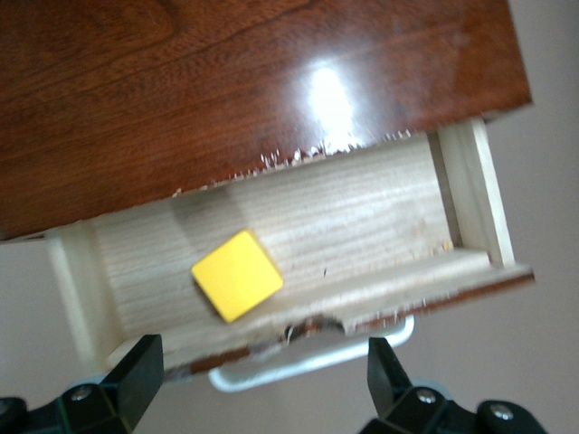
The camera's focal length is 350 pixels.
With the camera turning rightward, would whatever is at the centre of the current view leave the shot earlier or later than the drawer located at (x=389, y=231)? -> Earlier
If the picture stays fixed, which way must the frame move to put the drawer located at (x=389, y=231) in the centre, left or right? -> Right
